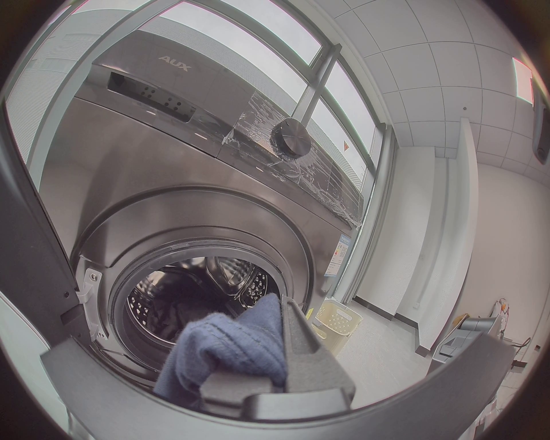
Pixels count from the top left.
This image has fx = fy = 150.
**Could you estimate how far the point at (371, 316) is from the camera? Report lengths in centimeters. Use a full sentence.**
Relative to the camera, the point at (371, 316) sits at a depth of 157.2 cm.

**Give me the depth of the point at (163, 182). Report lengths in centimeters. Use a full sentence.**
The distance from the camera to the point at (163, 182) is 13.6 cm.

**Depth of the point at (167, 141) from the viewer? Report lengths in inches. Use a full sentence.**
The camera is separated from the point at (167, 141) by 5.0 in.

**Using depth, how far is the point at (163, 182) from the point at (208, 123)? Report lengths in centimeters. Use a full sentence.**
Taking depth into account, the point at (163, 182) and the point at (208, 123) are 8.2 cm apart.

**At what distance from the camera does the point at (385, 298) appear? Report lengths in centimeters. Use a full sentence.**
Measured from the camera, the point at (385, 298) is 169.8 cm away.

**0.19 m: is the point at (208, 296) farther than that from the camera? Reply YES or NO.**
YES

